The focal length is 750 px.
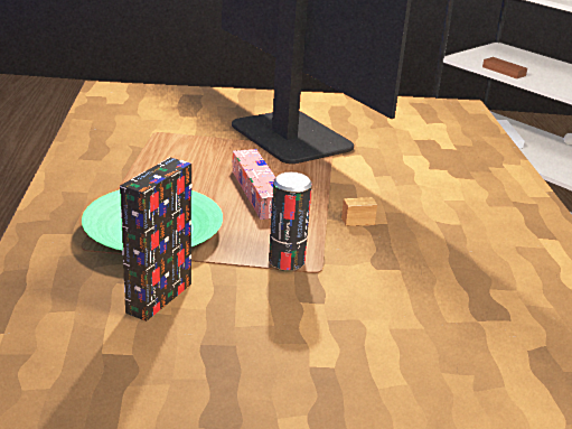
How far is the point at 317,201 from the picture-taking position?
1268mm

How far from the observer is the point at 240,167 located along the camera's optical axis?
4.228 feet

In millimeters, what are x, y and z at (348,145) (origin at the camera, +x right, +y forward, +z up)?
(122, 1459, 135)

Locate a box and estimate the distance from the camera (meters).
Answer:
[156, 236], 0.923 meters

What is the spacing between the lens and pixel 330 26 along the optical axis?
1.31 m

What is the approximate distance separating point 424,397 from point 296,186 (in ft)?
1.06

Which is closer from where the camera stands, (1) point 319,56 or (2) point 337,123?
(1) point 319,56

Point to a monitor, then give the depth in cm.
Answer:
[319,19], 133.1 cm

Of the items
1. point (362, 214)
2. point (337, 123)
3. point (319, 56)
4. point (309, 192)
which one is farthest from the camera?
point (337, 123)

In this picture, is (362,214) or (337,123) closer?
(362,214)

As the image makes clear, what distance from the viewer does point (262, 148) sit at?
1.44 meters

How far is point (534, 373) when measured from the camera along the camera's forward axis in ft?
2.99

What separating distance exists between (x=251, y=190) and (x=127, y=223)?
1.178 feet

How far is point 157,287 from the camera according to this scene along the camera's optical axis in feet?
3.15

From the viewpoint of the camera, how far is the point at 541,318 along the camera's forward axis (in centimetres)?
101.3

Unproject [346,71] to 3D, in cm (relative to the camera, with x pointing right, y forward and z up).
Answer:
(10.5, 129.9, 24.8)

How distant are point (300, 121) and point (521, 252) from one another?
571 mm

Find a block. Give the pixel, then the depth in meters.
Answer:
[358, 211], 1.194 meters

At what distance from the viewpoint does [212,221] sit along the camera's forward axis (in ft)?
3.78

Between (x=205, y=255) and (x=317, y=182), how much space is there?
0.31 metres
